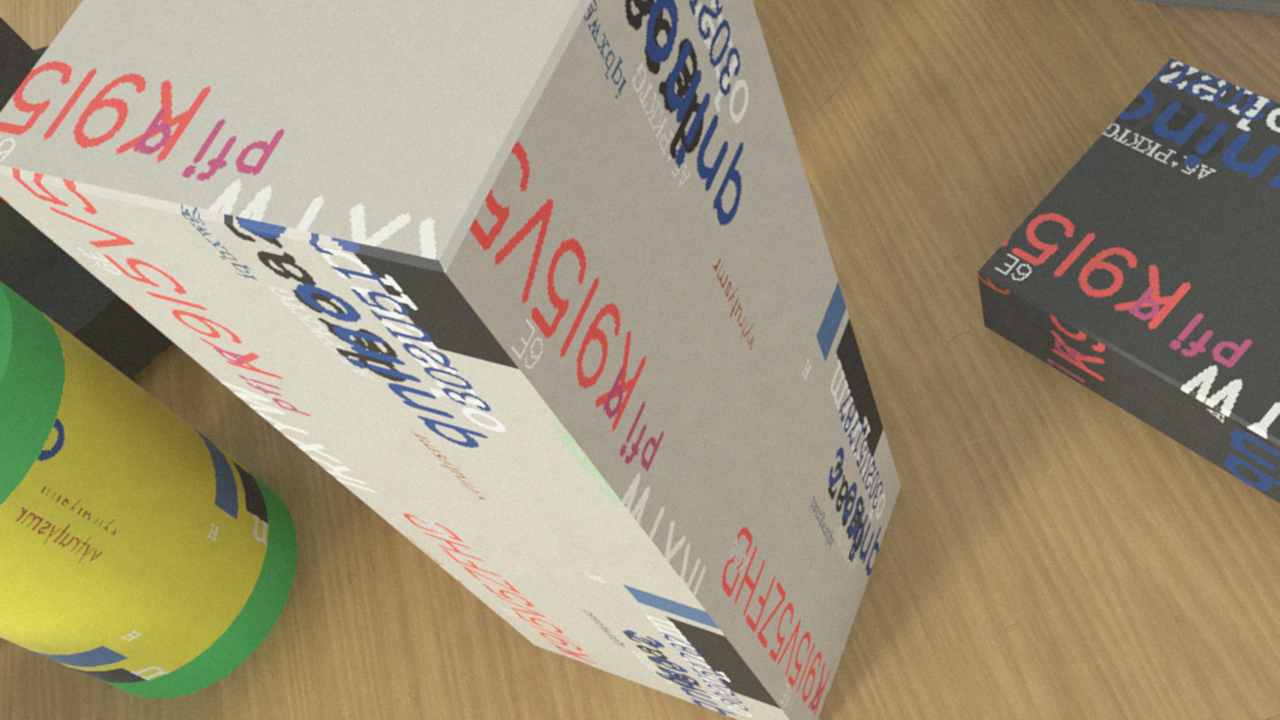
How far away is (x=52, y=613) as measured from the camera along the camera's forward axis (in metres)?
0.284

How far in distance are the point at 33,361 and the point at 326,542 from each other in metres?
0.106

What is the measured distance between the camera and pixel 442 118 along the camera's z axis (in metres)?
0.132

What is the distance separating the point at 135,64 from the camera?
15.2 cm

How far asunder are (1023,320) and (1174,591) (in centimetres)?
6.9

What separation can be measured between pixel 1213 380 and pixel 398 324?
194mm

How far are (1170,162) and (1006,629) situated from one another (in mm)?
115

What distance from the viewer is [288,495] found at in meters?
0.357

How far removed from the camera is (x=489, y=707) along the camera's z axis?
30.7cm

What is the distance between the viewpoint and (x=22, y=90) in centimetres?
15.7

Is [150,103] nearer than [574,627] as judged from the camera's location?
Yes

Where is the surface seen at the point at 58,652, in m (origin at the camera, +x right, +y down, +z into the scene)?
(-0.139, 0.070, 0.302)

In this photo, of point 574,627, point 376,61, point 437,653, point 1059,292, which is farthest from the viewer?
point 437,653

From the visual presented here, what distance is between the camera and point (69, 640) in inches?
11.65

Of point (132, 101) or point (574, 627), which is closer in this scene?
point (132, 101)

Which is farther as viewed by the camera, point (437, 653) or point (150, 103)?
point (437, 653)

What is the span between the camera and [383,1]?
14.4 centimetres

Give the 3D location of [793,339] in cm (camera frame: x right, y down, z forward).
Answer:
(2.6, -0.3, 21.4)

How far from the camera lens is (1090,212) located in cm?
29.5

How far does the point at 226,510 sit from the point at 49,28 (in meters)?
0.288

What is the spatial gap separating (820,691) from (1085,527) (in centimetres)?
7.1

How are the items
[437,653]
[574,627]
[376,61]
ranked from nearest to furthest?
1. [376,61]
2. [574,627]
3. [437,653]

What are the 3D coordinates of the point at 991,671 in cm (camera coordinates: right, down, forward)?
(7.7, 6.8, 27.7)
